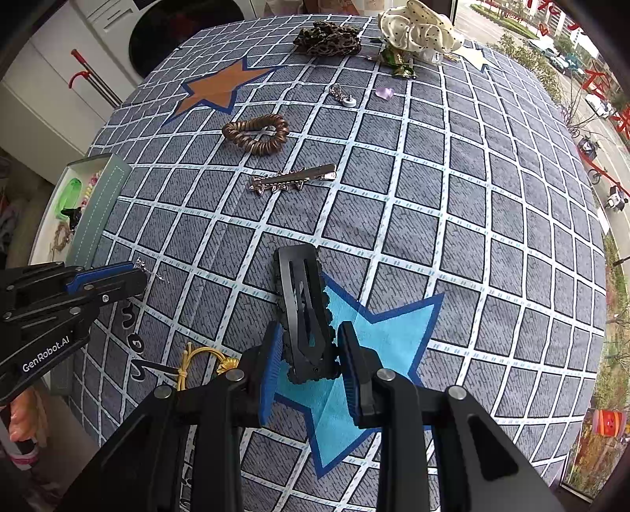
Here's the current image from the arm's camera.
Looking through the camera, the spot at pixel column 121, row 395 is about 0.146 m away.
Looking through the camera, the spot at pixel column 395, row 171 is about 0.160 m away.
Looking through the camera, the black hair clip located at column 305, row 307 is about 0.131 m away.
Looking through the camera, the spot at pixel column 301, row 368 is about 0.117 m away.
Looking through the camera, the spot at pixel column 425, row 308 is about 0.135 m away.
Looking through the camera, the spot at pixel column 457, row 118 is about 0.166 m away.
